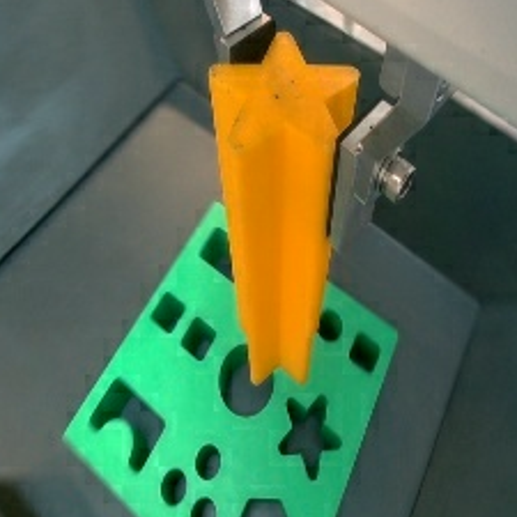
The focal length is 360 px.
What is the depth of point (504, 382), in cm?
35.4
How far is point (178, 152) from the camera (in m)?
0.506
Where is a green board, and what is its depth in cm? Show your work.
Position in the image: (173, 426)
Edges: (131, 333), (348, 475)
Size in the image = sqrt((348 - 131)^2 + (475 - 333)^2) = 259 px
Physical size ≈ 22.8 cm
Distance = focal length * physical size / size in the image = 360 * 22.8 / 259 = 31.7 cm
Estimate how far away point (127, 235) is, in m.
0.454
